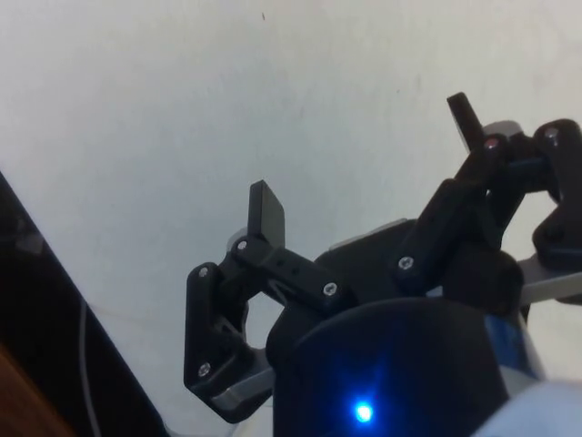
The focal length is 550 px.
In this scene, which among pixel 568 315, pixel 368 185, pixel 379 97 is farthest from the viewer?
pixel 568 315

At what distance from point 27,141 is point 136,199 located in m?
0.11

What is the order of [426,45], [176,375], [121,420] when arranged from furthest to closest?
[121,420] → [176,375] → [426,45]

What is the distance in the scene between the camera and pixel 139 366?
742 millimetres

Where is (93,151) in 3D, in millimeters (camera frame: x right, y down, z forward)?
(-190, -73, 530)

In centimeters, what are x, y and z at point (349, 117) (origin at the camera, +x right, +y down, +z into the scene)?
(5.0, -9.7, 48.4)

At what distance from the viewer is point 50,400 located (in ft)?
3.29

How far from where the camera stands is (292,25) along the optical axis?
438mm

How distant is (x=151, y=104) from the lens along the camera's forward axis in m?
0.49

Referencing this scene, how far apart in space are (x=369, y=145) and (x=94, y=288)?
1.208 feet

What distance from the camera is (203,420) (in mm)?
810

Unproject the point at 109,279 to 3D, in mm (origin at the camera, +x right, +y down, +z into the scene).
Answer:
(-211, 58, 639)

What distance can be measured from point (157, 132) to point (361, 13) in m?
0.21

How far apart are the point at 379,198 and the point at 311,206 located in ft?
0.22

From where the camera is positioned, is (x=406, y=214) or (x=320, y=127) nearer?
(x=320, y=127)

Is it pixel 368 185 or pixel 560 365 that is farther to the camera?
pixel 560 365

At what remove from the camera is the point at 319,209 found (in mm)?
550

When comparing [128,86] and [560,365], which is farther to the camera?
[560,365]

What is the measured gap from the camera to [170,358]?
72.4 cm

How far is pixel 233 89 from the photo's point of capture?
0.48 m

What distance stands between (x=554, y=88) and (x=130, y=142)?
371mm

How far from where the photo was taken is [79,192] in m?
0.56

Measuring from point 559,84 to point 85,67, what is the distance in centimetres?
39.3
